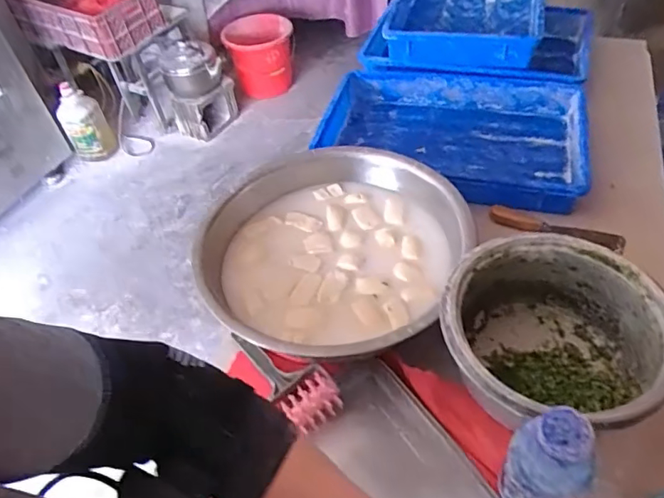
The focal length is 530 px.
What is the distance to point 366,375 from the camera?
0.700m

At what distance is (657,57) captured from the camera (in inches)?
73.29

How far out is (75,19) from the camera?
7.248ft

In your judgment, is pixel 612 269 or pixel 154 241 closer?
pixel 612 269

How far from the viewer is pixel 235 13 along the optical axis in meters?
2.696

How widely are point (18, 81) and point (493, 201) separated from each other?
2075 millimetres

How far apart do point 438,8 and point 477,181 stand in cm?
59.9

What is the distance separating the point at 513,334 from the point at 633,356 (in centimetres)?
14.7

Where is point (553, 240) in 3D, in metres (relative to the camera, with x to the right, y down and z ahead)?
(0.288, -0.011, 0.694)

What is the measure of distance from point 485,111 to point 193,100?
1.700 m

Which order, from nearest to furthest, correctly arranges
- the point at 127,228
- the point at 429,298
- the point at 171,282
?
1. the point at 429,298
2. the point at 171,282
3. the point at 127,228

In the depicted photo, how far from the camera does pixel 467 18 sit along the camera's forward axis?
50.97 inches

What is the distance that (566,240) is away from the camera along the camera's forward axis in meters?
0.689

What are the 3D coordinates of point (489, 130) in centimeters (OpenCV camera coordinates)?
(32.4, -24.3, 109.0)

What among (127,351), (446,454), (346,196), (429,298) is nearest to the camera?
(127,351)

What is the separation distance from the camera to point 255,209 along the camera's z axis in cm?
86.4

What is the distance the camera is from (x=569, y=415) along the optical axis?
0.432 meters

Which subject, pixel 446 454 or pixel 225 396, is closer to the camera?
pixel 225 396

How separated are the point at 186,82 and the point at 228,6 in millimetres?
538

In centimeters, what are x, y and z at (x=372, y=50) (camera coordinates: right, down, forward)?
(9.4, -46.1, 123.3)

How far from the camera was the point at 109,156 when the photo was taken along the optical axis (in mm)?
2507

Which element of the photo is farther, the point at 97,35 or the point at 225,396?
the point at 97,35

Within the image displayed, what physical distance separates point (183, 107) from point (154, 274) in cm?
87.2
